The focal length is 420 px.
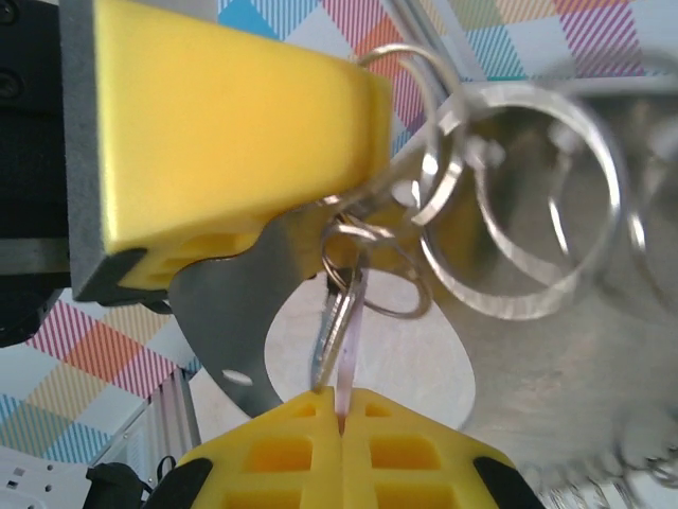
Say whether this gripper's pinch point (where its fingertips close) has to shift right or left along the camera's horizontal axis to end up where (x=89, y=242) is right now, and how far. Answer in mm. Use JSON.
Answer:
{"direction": "left", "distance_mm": 39}

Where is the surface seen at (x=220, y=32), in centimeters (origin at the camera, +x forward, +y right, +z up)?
(5.0, -1.4, 2.7)

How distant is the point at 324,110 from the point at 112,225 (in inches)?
1.23

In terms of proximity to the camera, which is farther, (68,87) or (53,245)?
(53,245)

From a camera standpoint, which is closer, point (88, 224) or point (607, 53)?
point (88, 224)

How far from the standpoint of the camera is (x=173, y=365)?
0.75 meters

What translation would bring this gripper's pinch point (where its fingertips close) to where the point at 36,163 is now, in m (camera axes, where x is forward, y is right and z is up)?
(0.000, -0.069, 0.056)

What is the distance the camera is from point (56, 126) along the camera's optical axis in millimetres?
94

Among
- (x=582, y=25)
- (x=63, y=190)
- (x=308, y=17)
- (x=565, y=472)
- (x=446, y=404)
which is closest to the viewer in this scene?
(x=63, y=190)

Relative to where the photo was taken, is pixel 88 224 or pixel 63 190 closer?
pixel 88 224

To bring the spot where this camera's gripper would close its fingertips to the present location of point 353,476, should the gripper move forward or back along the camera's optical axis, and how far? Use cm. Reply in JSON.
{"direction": "back", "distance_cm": 3.4}

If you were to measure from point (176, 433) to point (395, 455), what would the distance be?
25.69 inches

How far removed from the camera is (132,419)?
28.84 inches

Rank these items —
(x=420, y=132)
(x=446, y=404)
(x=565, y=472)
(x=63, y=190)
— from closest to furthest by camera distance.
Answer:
(x=63, y=190) < (x=565, y=472) < (x=446, y=404) < (x=420, y=132)

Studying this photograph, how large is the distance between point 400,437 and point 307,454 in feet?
0.05

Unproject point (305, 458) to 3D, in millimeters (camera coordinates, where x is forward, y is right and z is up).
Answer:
(72, -5, -35)

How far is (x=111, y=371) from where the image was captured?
2.309ft

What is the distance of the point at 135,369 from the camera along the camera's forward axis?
720mm

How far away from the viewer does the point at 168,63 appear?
51 millimetres

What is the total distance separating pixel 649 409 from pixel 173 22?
0.36m

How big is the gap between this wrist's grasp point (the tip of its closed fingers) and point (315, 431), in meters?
0.02

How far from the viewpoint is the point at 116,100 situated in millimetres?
52

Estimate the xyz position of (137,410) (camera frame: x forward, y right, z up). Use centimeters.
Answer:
(74.3, -35.4, -27.8)

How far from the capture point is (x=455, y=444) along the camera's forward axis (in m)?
0.07

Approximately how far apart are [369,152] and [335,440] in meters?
0.05

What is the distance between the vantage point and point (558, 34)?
1.766 ft

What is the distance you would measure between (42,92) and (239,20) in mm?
611
